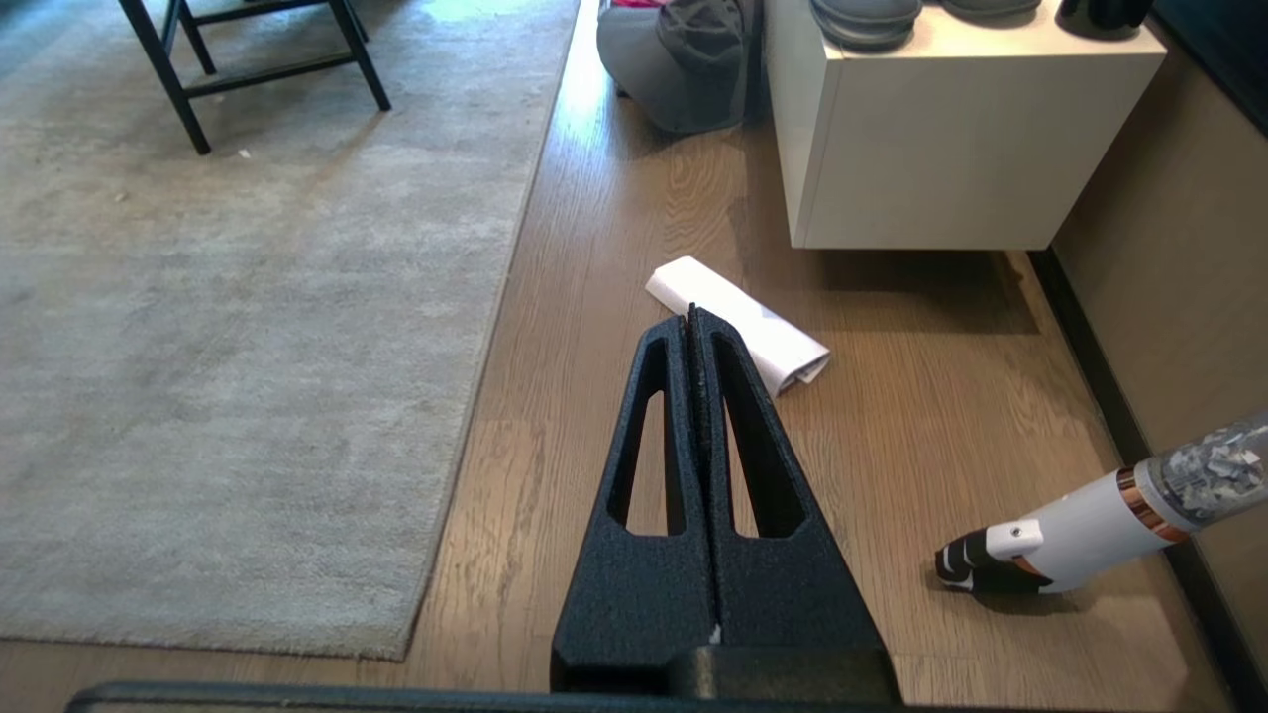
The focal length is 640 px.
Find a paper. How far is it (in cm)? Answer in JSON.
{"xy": [790, 357], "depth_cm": 92.9}
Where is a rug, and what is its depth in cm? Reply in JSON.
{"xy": [253, 285], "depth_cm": 111.7}
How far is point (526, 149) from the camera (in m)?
1.343
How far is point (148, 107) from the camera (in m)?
1.509
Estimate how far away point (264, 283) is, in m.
1.120
